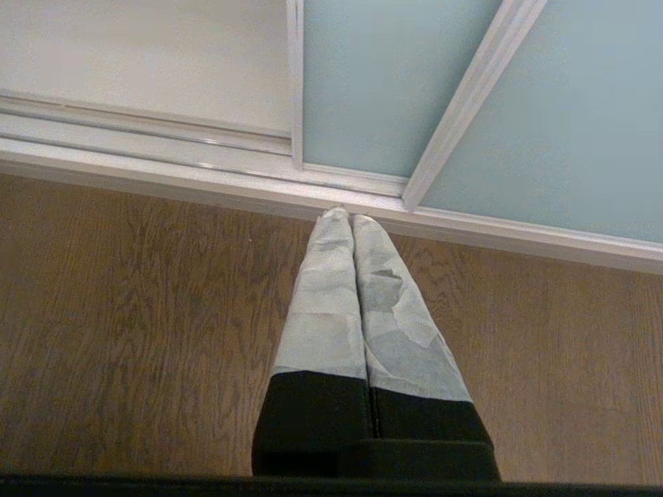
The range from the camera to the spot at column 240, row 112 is 0.683 m.
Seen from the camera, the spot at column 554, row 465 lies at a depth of 0.654 m.
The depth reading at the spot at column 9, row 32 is 0.689 m.
